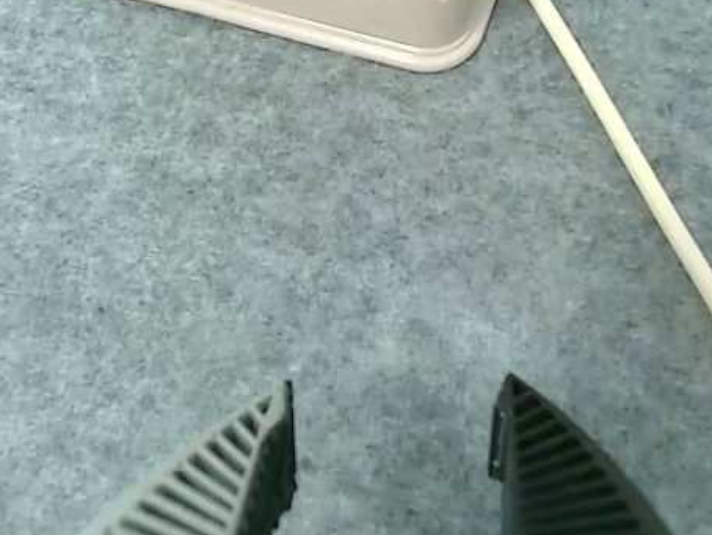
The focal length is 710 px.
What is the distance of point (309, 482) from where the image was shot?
181mm

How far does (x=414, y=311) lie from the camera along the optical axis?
196 mm

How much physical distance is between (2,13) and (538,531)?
24.8 cm

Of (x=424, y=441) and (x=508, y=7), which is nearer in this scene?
(x=424, y=441)

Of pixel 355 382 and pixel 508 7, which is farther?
pixel 508 7

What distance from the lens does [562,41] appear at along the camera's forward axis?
227 millimetres

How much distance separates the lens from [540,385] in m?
0.185

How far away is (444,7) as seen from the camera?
0.694 feet

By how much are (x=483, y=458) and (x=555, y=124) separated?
0.341 feet

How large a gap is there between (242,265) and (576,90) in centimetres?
11.7

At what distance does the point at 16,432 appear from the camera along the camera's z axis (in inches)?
7.54

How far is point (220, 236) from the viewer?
0.691ft

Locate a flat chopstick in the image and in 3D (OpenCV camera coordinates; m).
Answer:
[673,228], at (0.089, -0.011, 0.197)

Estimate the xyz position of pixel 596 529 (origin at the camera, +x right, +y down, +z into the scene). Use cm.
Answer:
(2.9, 3.1, 8.4)

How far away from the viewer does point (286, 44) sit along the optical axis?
23.7 centimetres

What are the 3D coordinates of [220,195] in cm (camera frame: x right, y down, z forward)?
(-4.1, -2.2, 21.6)

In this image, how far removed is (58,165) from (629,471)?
18.8 centimetres
